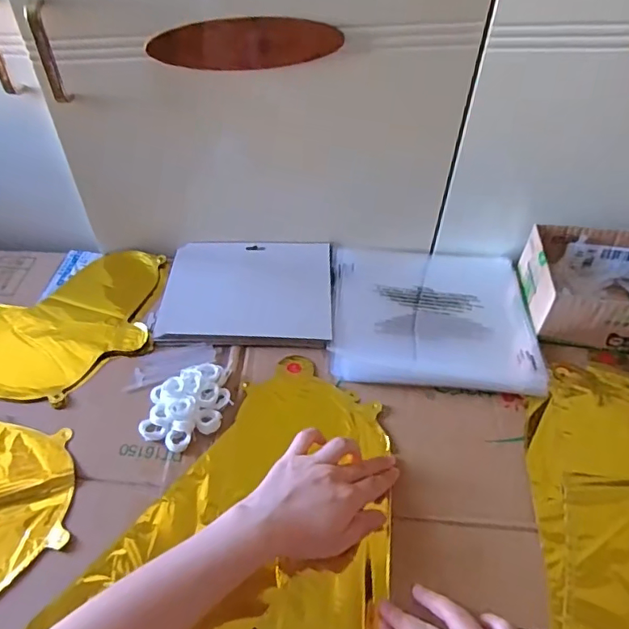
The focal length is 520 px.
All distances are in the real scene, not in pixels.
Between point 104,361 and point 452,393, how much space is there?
38.3 cm

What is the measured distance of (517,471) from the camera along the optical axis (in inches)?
20.05

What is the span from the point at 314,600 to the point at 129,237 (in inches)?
21.18

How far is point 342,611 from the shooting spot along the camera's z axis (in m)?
0.418

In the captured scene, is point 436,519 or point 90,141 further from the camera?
point 90,141

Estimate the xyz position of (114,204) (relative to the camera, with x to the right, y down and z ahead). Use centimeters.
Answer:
(-28.4, -15.6, 69.1)

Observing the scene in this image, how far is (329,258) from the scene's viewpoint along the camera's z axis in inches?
26.74

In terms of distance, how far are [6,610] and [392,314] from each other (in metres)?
0.470

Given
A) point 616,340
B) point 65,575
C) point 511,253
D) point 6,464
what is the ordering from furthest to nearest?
point 511,253 > point 616,340 > point 6,464 > point 65,575

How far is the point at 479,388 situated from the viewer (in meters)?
0.563

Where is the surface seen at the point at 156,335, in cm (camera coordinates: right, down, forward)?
(-18.9, 2.5, 59.0)

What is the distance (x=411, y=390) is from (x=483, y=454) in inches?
3.56

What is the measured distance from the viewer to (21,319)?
0.605m

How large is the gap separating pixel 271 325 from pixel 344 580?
287mm

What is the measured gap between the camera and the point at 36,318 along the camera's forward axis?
610 millimetres

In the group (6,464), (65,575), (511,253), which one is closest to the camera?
(65,575)

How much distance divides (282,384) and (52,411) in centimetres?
24.9

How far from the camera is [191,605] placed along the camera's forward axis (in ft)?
1.174

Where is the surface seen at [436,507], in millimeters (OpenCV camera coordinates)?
(105, 171, 487)

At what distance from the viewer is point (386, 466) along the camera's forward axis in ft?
1.618

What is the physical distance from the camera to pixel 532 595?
441 millimetres

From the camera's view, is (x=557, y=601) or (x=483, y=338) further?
(x=483, y=338)

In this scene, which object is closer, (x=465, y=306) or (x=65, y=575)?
(x=65, y=575)
